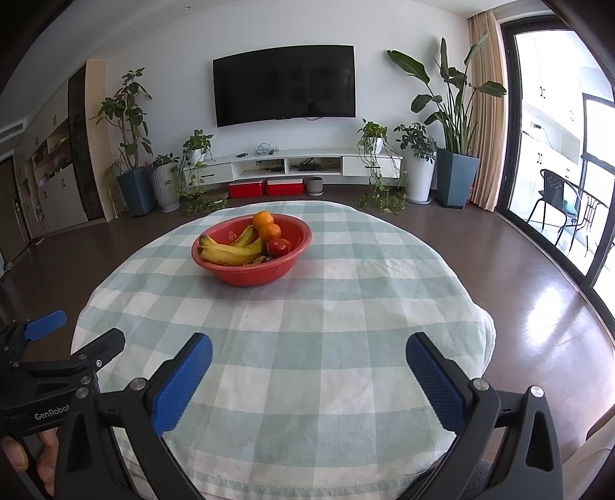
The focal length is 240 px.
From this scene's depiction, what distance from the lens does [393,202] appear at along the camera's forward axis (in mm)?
1851

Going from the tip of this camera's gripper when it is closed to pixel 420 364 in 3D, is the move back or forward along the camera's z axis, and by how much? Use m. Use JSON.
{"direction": "back", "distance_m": 0.037}

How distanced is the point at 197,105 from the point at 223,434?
2.633 metres

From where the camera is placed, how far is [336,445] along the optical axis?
0.526 ft

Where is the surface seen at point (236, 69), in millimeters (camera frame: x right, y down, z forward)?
(-686, -1876, 1577)

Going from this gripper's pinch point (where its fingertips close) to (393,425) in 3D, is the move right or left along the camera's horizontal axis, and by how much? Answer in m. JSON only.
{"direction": "right", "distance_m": 0.076}

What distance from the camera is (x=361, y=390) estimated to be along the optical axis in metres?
0.207

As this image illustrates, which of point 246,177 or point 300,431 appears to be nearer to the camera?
point 300,431

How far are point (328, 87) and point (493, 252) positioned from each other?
1960mm

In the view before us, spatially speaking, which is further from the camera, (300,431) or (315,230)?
(315,230)

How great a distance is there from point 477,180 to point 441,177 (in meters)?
0.519

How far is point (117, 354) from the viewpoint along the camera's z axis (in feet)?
0.394

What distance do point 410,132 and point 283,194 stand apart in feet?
4.422

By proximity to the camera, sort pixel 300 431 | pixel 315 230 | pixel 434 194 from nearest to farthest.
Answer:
pixel 300 431, pixel 315 230, pixel 434 194

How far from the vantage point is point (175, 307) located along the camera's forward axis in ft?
1.023

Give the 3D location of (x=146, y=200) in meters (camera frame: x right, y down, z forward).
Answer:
(-1.781, -0.730, 2.066)

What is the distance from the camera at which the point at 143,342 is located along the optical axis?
0.251 m

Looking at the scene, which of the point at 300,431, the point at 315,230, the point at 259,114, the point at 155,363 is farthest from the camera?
the point at 259,114

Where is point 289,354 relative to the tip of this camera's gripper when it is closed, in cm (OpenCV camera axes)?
(-2.3, 6.1, 12.1)

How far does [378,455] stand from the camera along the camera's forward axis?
147 millimetres

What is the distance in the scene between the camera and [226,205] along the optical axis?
2092mm

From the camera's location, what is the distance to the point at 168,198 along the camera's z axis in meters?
2.043

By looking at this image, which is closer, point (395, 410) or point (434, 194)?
point (395, 410)

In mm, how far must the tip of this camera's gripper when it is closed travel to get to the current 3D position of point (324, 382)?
121

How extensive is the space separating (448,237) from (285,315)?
159.3 cm

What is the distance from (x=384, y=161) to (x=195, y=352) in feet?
6.799

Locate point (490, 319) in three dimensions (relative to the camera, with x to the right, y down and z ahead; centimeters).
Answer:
(30.1, 8.7, 29.9)
